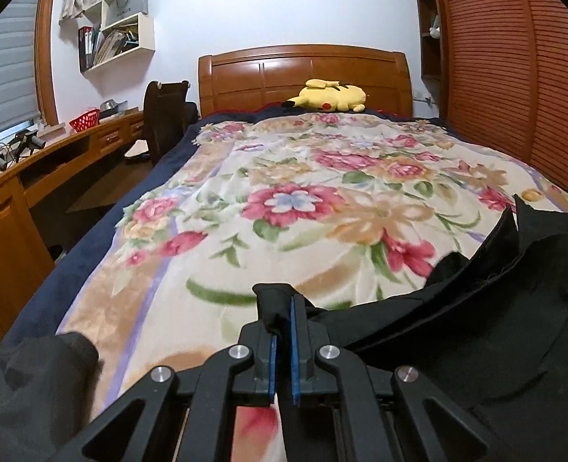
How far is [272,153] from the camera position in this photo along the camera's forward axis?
82.0 cm

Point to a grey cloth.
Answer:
[16,391]

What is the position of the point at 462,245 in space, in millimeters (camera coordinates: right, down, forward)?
(301, 23, 348)

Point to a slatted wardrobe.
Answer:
(534,87)

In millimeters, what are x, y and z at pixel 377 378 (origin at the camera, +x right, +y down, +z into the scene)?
(31, 48, 69)

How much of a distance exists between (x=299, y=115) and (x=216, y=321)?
4.065 ft

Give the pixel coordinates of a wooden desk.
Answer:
(20, 194)

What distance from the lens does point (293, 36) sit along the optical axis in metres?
1.305

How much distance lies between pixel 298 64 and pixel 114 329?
1.644m

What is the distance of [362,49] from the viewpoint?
1.319 meters

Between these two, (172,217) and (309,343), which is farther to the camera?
(172,217)

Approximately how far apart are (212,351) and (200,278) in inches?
4.74

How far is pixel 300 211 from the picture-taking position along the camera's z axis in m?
0.472

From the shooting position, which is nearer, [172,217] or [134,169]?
[172,217]

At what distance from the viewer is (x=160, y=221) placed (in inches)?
18.87

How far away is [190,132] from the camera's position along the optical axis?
1183 millimetres

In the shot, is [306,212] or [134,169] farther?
[134,169]

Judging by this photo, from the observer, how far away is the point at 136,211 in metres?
0.528

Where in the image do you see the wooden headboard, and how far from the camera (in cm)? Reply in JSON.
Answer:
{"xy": [304, 74], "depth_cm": 137.4}

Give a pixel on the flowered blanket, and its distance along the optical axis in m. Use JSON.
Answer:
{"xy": [288, 194], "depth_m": 0.540}

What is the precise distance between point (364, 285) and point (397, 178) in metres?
0.405

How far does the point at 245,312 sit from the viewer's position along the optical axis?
0.911 ft

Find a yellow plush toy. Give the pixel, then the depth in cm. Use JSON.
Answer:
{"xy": [329, 96], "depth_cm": 126.0}
